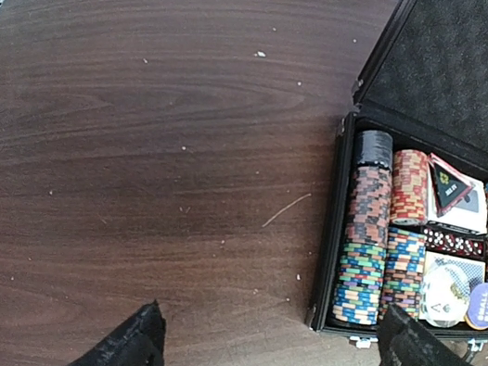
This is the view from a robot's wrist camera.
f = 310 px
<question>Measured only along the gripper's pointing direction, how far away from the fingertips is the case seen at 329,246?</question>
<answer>13.2cm</answer>
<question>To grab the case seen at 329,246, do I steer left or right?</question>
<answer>Right</answer>
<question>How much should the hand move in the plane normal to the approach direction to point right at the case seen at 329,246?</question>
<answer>4.7cm to the right / 7.6cm down</answer>
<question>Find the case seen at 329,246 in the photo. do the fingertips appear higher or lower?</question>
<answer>Lower</answer>
